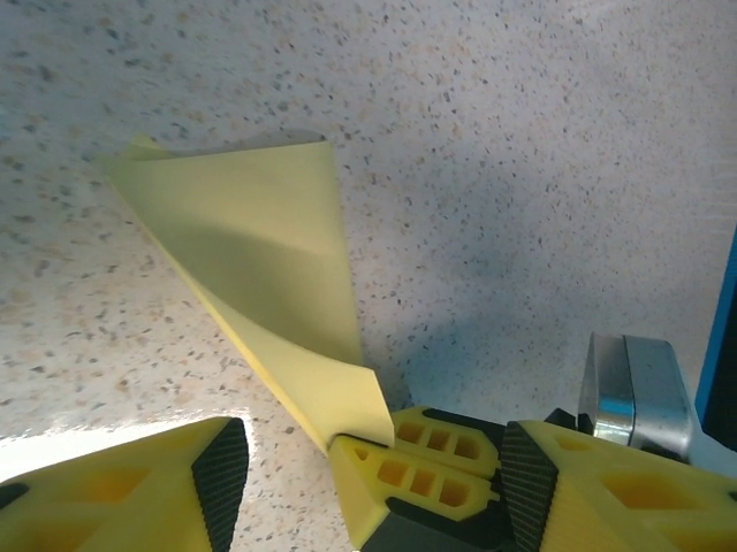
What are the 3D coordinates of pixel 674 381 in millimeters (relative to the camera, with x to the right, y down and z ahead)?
(87, 30, 126)

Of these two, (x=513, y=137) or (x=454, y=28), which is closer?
(x=454, y=28)

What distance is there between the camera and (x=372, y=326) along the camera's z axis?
20.1cm

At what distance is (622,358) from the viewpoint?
0.136 metres

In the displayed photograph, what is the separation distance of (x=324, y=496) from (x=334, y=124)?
16.0 cm

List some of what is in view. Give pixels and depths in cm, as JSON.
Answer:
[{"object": "paper", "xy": [271, 253], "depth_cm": 16.5}]

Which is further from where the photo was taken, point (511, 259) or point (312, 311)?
point (511, 259)

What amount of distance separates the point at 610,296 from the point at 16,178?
361 millimetres

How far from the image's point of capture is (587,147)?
0.942 ft

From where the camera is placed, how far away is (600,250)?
32.0 cm

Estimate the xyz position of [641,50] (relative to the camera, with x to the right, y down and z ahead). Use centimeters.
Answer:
(19.1, -15.8, 31.0)

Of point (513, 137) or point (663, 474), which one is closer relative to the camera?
point (663, 474)

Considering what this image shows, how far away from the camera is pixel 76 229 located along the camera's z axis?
0.418ft

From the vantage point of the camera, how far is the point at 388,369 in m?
0.212

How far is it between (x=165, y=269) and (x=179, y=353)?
1.15 inches

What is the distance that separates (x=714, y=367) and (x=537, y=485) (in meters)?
0.670

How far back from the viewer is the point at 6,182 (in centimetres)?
11.6

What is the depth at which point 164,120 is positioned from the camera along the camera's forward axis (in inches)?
5.37
